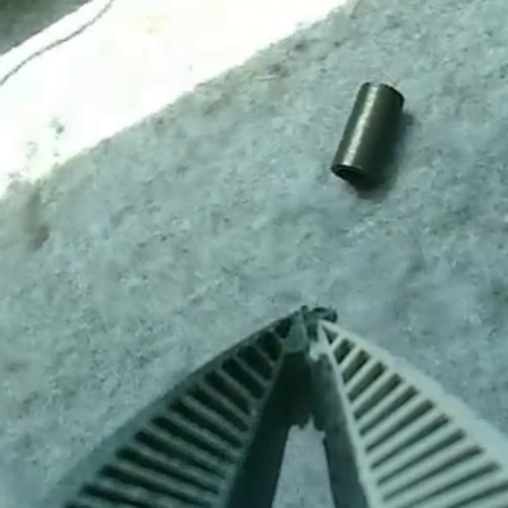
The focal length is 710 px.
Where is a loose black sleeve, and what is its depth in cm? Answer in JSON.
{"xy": [367, 135], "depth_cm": 25.2}
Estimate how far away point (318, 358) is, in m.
0.120
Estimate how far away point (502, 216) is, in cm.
24.0
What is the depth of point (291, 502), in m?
0.225
